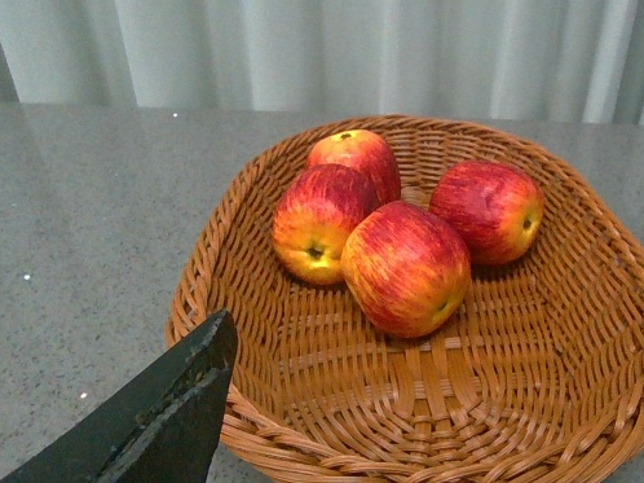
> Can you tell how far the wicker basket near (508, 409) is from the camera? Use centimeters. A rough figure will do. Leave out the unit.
25
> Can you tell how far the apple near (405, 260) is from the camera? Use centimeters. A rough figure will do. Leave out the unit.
26
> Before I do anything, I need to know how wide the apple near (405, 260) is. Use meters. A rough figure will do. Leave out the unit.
0.06
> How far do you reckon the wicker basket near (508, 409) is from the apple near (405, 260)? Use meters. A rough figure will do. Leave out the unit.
0.09
